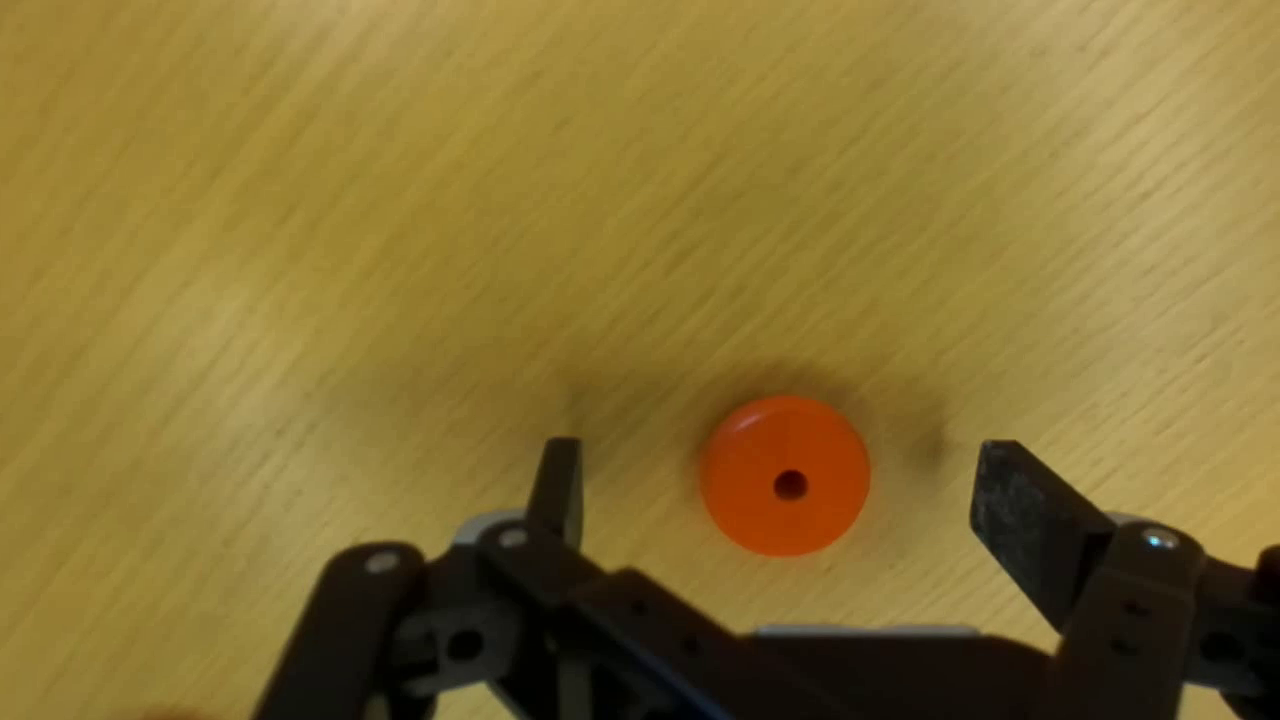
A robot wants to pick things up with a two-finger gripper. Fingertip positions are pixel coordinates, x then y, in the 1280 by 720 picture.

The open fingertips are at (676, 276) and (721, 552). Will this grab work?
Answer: No

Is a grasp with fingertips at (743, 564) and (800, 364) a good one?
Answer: Yes

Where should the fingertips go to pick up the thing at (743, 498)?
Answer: [[663, 525], [900, 411]]

